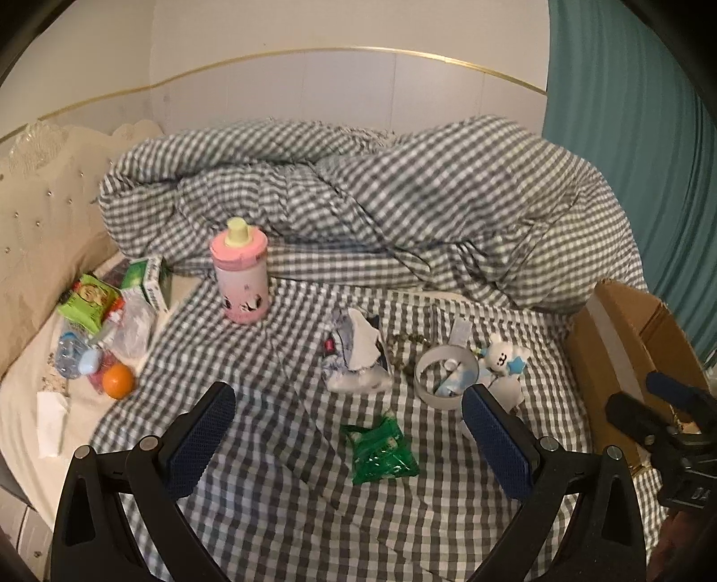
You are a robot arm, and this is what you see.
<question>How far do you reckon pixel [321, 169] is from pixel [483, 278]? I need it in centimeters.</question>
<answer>Approx. 35.7 cm</answer>
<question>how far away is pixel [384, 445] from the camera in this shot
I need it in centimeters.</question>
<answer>Approx. 25.2 cm</answer>
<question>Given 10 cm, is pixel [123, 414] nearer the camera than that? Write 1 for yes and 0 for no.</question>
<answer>0</answer>
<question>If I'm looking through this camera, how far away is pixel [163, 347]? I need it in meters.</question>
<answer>Approx. 0.350 m</answer>
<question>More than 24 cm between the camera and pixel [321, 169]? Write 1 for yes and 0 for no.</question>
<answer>1</answer>
